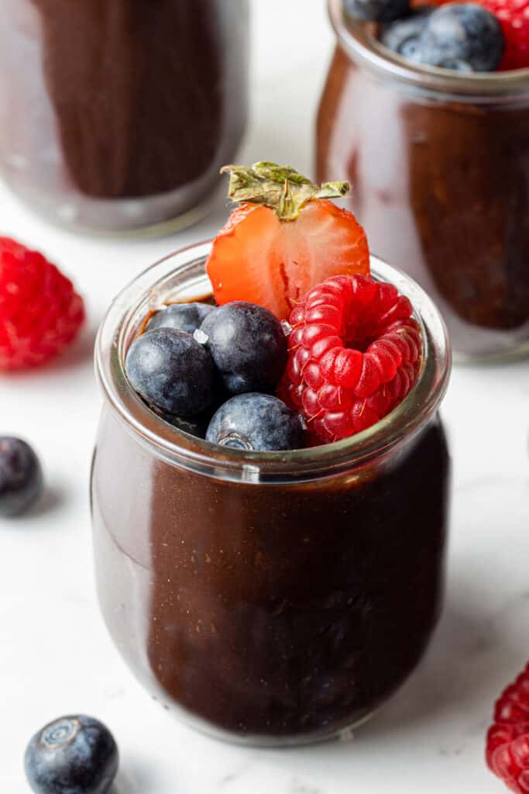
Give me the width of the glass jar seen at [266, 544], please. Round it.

7cm

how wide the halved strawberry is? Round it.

3cm

